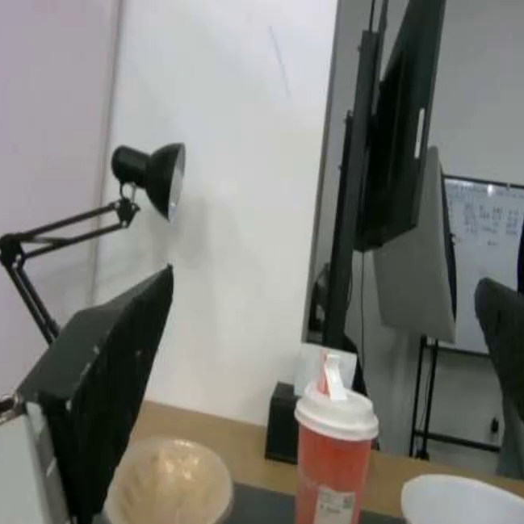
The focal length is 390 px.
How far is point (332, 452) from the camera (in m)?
0.383
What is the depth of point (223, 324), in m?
0.956
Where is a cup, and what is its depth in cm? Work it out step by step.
Location: (337, 429)
Endpoints: (298, 466), (367, 466)
Apparent size = 367 - 298 = 69 px
True size: about 7.1 cm
Depth = focal length * true size / apparent size = 390 * 7.1 / 69 = 40.1 cm
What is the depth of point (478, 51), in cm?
291.6
